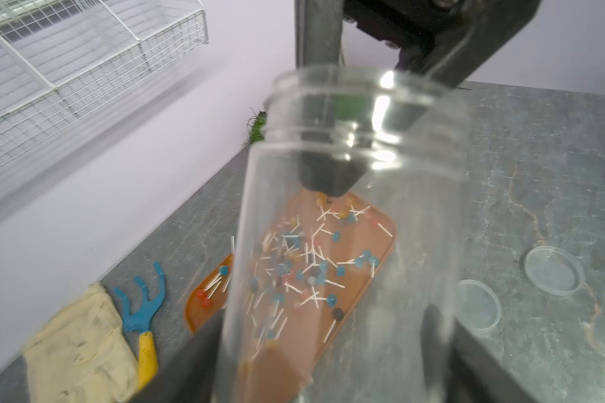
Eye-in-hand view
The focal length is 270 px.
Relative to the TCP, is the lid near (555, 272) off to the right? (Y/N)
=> Y.
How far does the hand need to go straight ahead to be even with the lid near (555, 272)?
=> 0.176 m.
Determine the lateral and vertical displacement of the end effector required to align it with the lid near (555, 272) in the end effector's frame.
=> 0.281 m to the right and 0.160 m down.
